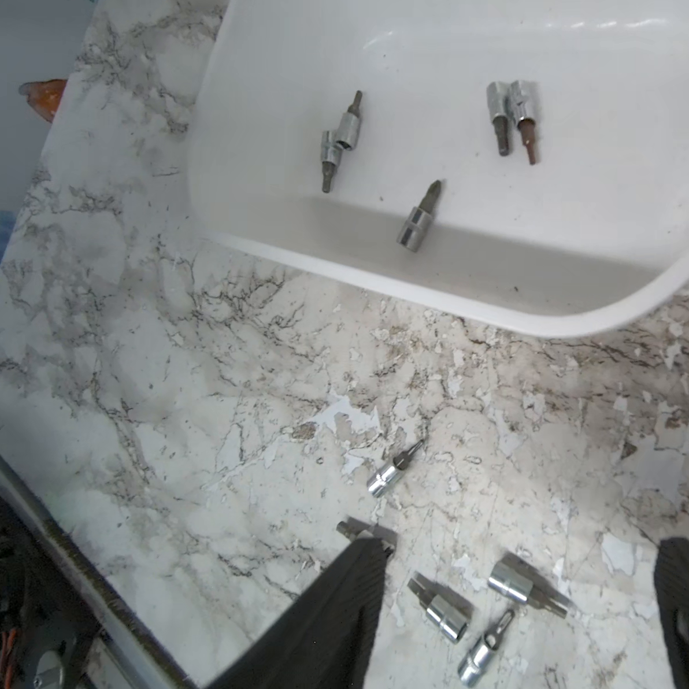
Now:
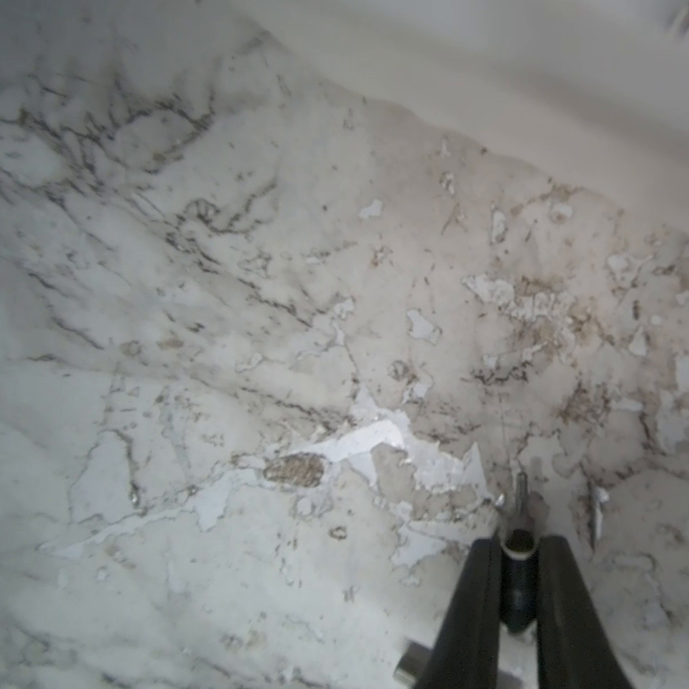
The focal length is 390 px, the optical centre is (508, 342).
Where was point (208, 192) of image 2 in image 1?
[280, 312]
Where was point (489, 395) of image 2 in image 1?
[380, 382]
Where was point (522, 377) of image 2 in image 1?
[393, 371]
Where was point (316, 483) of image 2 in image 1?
[312, 436]
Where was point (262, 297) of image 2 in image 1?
[296, 353]
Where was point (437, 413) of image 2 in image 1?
[360, 394]
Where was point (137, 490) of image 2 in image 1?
[242, 451]
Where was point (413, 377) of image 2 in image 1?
[351, 378]
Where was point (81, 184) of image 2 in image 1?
[236, 317]
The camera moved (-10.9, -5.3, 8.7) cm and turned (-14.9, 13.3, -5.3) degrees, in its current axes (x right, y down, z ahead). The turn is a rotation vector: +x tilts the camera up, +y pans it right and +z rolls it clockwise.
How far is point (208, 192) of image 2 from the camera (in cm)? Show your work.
In image 1: (280, 312)
Lens distortion: small, but non-square pixels can throw off triangulation
Estimated depth ≈ 10.2 cm
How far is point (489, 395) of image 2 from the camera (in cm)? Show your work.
In image 1: (380, 382)
Lens distortion: small
Corrected for the turn = (380, 382) rotated by (14.9, -13.3, 5.3) degrees = (268, 260)
Disparity in x = 268 - 489 = -221 px
Pixels from centre = 268 - 508 = -240 px
Depth = (focal length · move right - pixels from centre · move ahead) / disparity = (390 · (-10.9) - (-240) · 8.7) / (-221) = (-4251 - (-2088)) / (-221) = -2163 / (-221) = 9.8 cm
